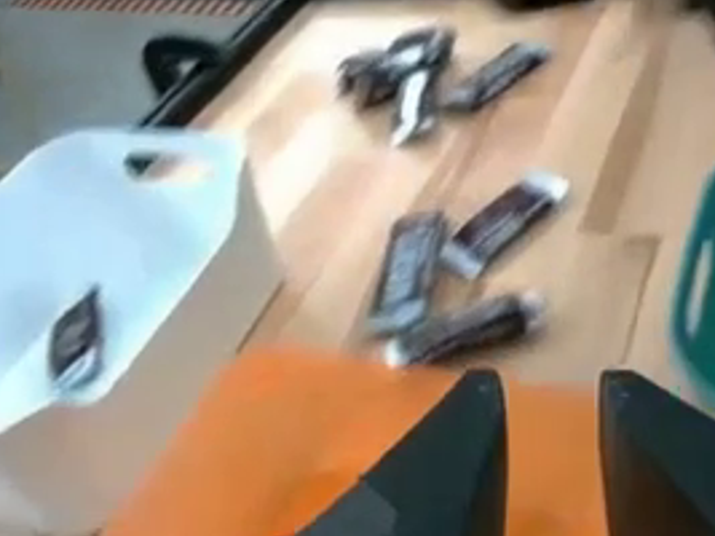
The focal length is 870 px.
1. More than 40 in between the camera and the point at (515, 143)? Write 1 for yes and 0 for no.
0
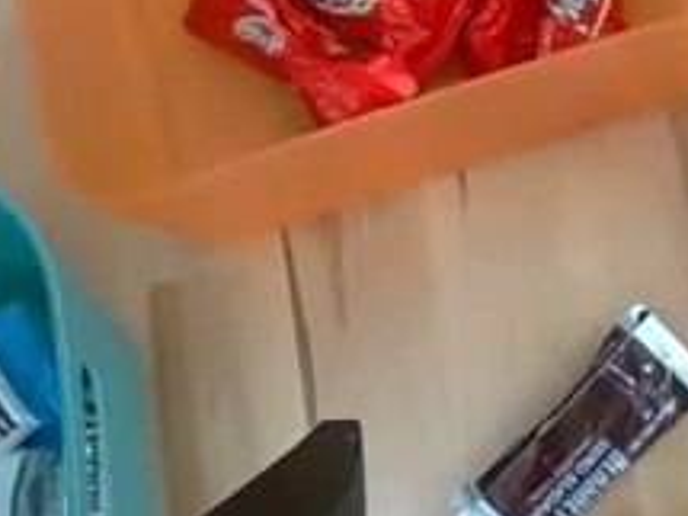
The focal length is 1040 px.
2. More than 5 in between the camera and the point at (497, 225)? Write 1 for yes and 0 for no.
1
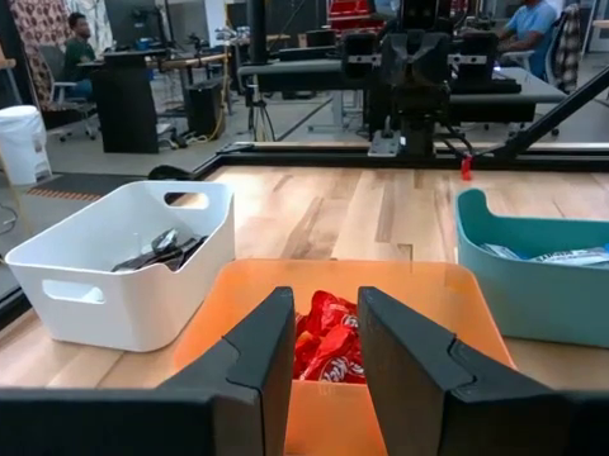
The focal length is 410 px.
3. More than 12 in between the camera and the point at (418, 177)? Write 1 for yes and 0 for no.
1
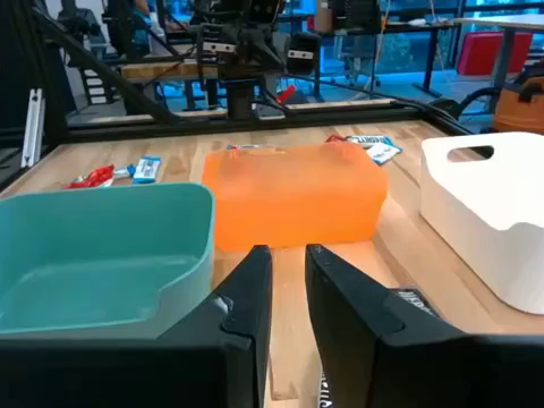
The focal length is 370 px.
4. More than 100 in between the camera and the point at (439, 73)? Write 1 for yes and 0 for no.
1
